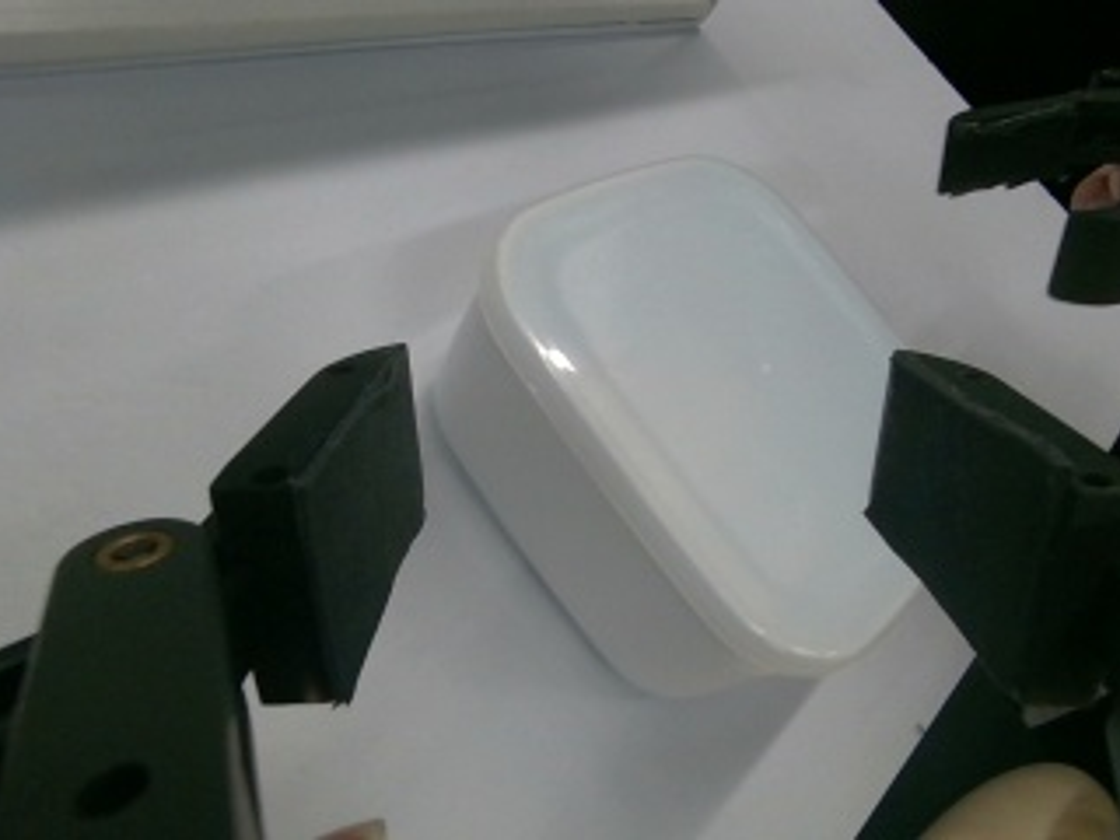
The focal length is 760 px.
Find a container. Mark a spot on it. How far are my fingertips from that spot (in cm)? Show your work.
Where the fingertips would meet: at (632, 387), depth: about 10.8 cm
Container: at (663, 383), depth: about 16.6 cm
Ahead = object depth - fingertip depth = 16.6 - 10.8 = 5.8 cm
Right of the fingertips: about 0.9 cm
Down from the fingertips: about -0.4 cm
Straight-line distance = sqrt(ahead^2 + right^2 + down^2) = sqrt(5.8^2 + 0.9^2 + (-0.4)^2) = 5.9 cm
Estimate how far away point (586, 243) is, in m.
0.174
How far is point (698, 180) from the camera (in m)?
0.206
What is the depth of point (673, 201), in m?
0.197
